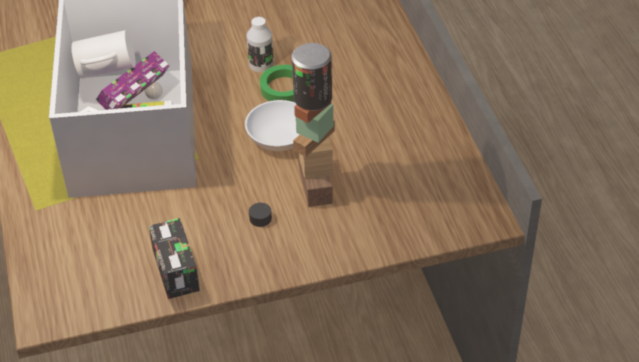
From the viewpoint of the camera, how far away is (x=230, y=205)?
2451 mm

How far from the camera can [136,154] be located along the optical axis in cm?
240.8

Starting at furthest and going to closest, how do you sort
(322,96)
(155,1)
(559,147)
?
(559,147), (155,1), (322,96)

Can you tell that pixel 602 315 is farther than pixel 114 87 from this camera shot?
Yes

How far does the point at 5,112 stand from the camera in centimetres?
266.0

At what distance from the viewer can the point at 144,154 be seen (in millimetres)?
2409

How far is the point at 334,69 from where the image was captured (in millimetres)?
2741

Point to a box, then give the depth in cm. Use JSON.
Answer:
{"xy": [174, 258], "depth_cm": 225.8}

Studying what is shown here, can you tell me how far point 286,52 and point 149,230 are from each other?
65.9 cm

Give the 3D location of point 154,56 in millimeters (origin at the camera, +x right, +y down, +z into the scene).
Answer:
(-356, -270, 2631)

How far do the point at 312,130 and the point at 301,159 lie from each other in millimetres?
112

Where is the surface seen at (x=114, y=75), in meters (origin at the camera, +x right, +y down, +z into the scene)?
(-0.461, -0.238, 2.735)

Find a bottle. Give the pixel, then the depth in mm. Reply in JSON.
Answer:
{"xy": [260, 46], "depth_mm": 2688}

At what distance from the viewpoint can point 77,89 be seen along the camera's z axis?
8.771 feet

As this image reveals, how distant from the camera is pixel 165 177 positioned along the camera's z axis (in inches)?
96.85

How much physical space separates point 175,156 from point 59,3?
0.444 meters

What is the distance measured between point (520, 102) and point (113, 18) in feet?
4.952

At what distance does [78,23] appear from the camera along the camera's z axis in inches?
103.36

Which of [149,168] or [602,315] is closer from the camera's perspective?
[149,168]
